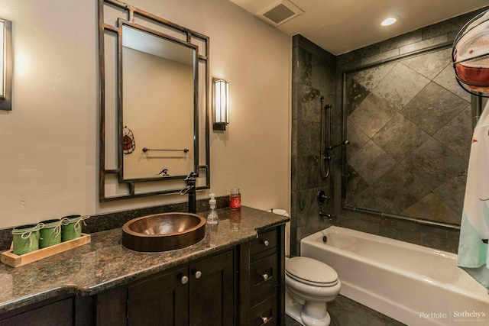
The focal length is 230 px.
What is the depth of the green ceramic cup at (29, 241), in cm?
96.0
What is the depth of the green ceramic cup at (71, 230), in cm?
111.8
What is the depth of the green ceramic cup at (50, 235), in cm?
104.4
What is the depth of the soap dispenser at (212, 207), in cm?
150.3
